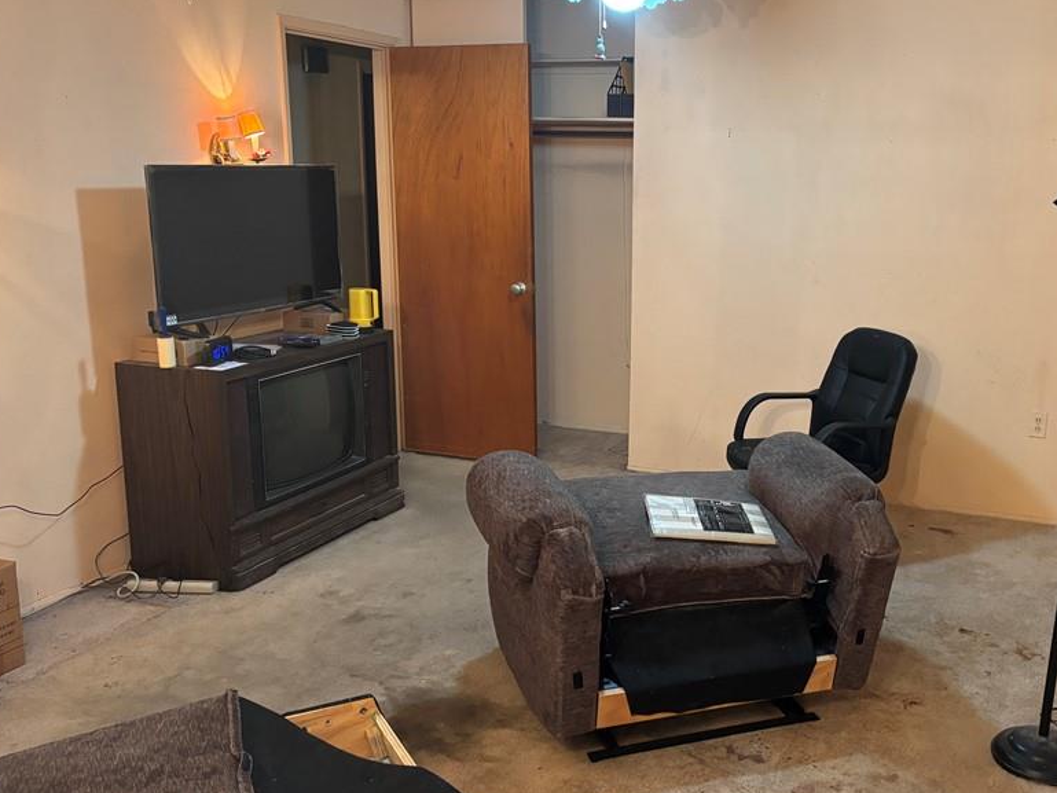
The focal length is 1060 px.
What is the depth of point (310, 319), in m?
4.428
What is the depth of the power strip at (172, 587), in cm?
369.4
